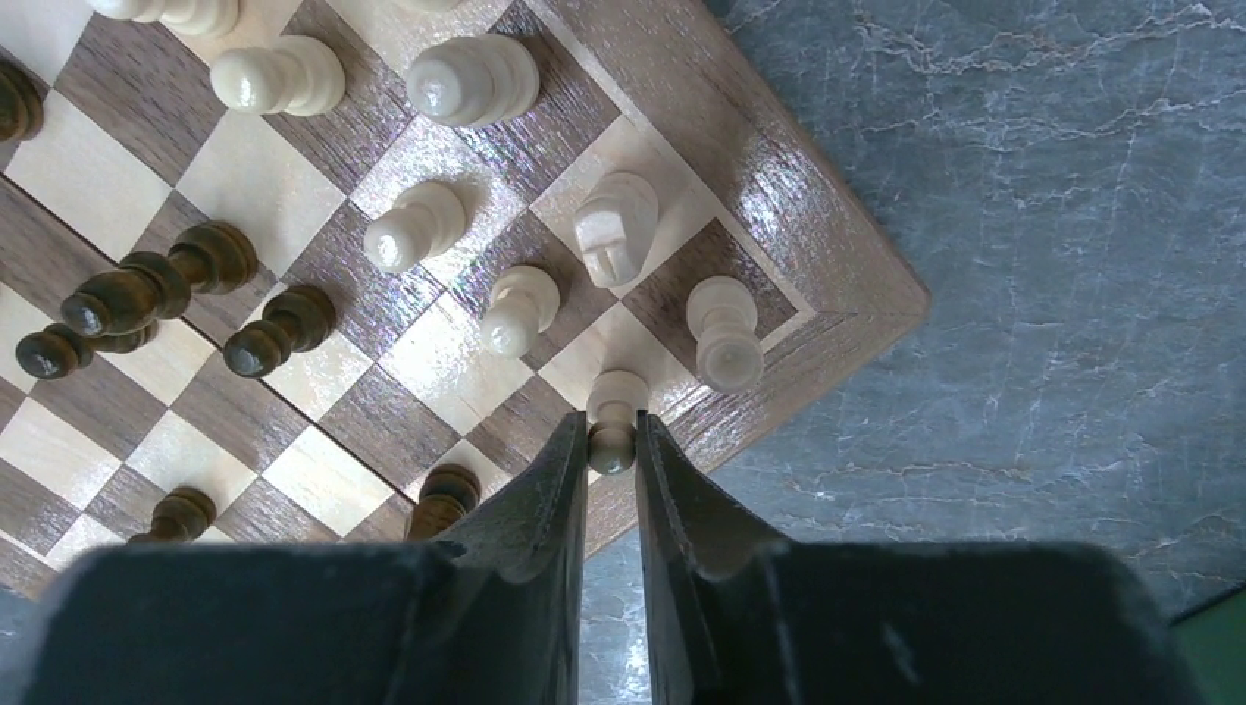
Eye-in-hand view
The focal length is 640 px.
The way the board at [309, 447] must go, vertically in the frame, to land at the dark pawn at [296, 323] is up.
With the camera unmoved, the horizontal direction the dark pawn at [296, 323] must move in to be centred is right.
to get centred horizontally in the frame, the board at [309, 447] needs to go right.
